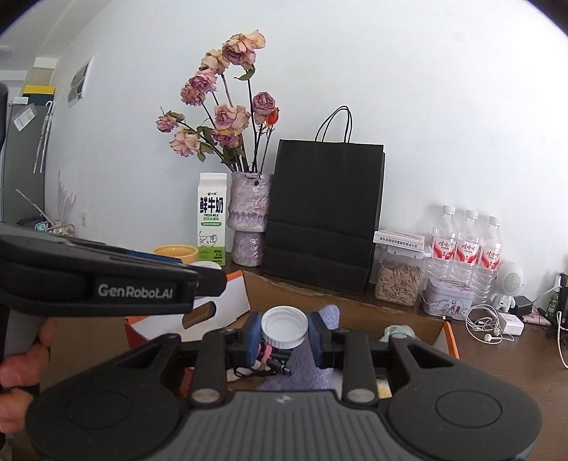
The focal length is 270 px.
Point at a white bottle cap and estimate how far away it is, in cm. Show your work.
Position in the image: (284, 326)
Edge pixels: (284, 305), (284, 350)
Size in pixels = 350 - 305 = 45 px
Physical size: about 2.6 cm
Depth = focal length * physical size / size in pixels = 270 * 2.6 / 45 = 15.6 cm
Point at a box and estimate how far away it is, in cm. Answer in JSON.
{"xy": [359, 310], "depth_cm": 35.2}
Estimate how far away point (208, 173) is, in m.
0.630
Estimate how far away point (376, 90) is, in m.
0.546
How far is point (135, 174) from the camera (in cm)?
97.6
